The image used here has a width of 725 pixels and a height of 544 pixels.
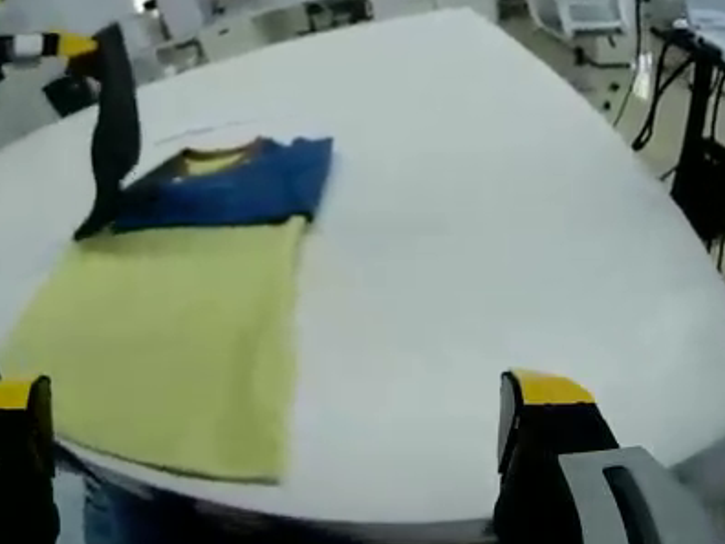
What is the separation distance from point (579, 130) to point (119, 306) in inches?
21.93

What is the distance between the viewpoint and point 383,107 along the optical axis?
0.54 metres

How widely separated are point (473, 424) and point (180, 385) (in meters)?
0.21

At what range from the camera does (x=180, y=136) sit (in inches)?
25.20

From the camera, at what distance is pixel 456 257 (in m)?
0.31

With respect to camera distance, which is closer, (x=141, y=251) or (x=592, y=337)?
(x=592, y=337)

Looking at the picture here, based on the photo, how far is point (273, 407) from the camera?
0.805 ft

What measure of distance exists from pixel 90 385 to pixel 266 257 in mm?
205

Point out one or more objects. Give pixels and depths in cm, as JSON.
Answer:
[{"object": "white table", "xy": [519, 209], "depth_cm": 33.7}, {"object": "black sleeve", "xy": [116, 127], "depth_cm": 34.2}]

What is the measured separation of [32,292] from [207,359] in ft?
1.09

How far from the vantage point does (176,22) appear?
6.678 feet

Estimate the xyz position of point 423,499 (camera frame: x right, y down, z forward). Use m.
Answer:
(0.041, 0.128, 0.192)

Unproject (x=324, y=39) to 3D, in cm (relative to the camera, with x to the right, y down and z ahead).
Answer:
(-8.0, -64.8, 95.1)

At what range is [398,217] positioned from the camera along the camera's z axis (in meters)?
0.36

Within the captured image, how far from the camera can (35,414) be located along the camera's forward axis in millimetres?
68

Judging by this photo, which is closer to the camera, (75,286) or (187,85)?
(75,286)

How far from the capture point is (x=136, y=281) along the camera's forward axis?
36.3 centimetres

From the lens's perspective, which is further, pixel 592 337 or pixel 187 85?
pixel 187 85
